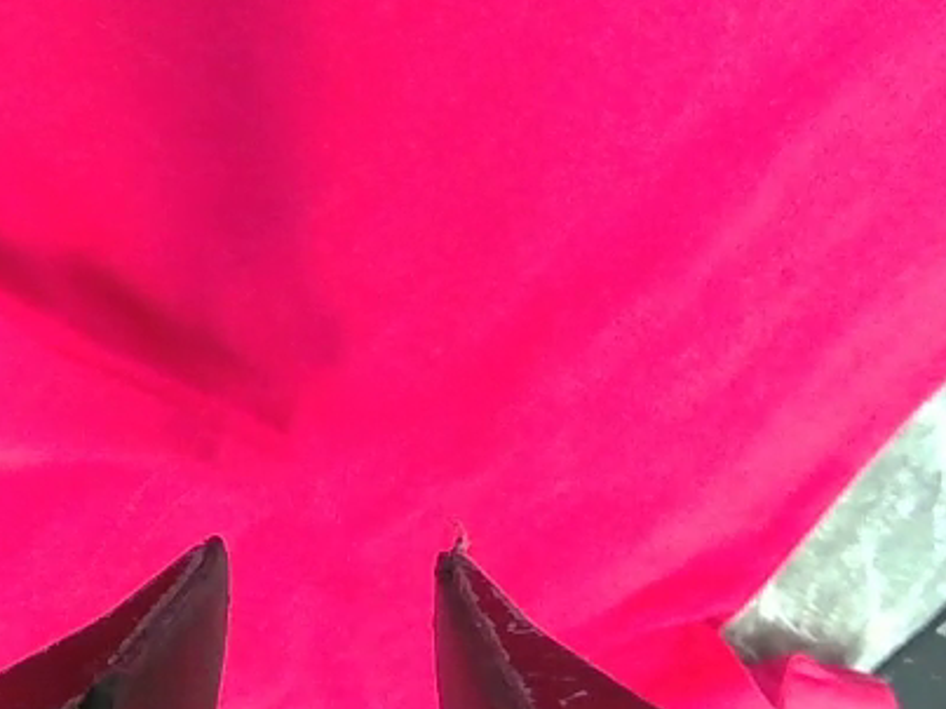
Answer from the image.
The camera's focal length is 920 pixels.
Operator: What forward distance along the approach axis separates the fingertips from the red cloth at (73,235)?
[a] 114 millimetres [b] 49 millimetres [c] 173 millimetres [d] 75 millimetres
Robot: b
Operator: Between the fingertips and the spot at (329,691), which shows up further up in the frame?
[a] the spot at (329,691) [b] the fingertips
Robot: b
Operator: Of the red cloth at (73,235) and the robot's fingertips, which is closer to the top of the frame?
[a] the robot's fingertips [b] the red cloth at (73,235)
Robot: b
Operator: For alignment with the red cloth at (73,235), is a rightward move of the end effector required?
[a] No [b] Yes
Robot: a
